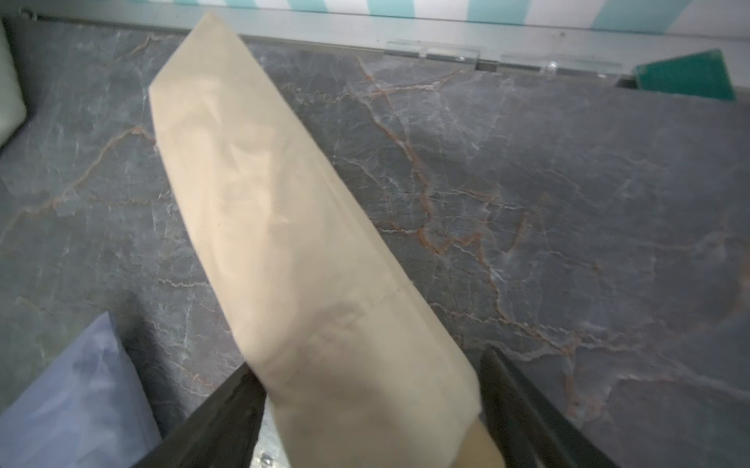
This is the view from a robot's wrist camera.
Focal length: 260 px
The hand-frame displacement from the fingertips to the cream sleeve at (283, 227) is 1.1 in left, 2.0 in up and 0.4 in forward.
